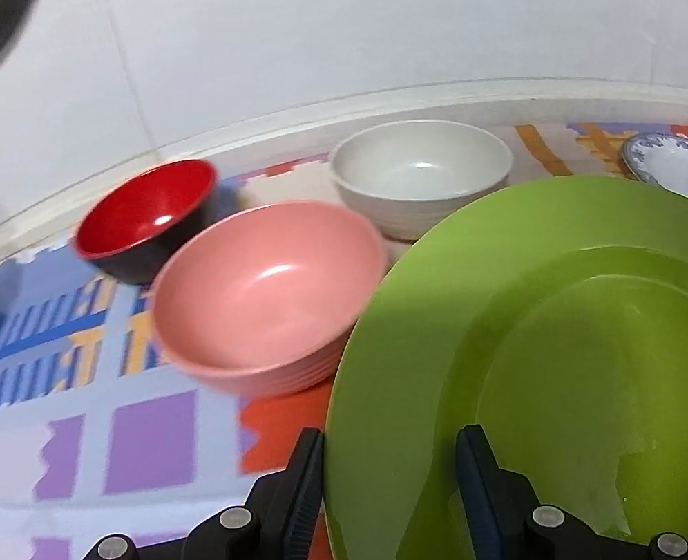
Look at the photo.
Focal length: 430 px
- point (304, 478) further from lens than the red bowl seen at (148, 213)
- No
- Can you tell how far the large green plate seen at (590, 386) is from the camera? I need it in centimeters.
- 12.8 centimeters or so.
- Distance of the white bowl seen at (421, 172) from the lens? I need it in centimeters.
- Around 33.1 centimeters.
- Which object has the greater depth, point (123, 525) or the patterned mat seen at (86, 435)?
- That would be the patterned mat seen at (86, 435).
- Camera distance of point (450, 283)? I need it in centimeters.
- Roughly 14.4 centimeters from the viewpoint.
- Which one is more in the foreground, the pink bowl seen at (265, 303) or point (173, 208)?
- Going with the pink bowl seen at (265, 303).
